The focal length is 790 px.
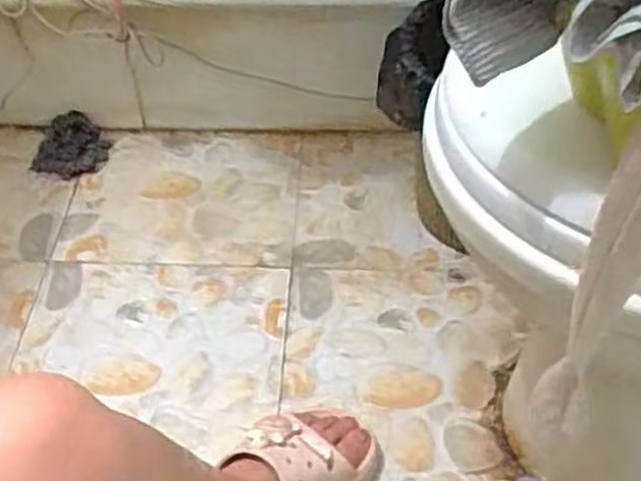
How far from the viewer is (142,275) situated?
965 millimetres

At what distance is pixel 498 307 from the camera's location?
0.930 meters

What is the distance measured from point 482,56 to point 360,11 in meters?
0.621

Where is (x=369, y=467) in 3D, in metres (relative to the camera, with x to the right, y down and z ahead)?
(0.047, 0.218, 0.767)

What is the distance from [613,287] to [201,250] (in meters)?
0.664

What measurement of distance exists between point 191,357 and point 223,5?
17.30 inches

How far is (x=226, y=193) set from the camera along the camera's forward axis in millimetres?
1070

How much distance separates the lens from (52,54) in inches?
41.76

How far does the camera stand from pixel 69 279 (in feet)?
3.145

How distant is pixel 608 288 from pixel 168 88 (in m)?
0.810

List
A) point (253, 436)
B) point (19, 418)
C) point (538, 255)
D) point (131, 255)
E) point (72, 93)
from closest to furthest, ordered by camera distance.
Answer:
point (19, 418) → point (538, 255) → point (253, 436) → point (131, 255) → point (72, 93)

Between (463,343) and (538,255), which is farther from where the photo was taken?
(463,343)

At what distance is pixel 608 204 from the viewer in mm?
363

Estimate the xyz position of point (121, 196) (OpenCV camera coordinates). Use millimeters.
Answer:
(-269, -60, 1056)

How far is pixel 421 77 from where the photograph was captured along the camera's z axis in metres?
0.826

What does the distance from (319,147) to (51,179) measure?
1.243ft

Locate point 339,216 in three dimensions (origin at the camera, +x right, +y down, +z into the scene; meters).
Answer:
(0.025, -0.032, 1.048)

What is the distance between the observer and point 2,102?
3.595 ft

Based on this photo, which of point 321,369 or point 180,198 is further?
point 180,198

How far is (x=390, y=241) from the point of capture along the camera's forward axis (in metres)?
1.006

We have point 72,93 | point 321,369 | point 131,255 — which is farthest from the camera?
point 72,93

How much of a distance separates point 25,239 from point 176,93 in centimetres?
28.8

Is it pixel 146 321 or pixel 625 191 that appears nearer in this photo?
pixel 625 191
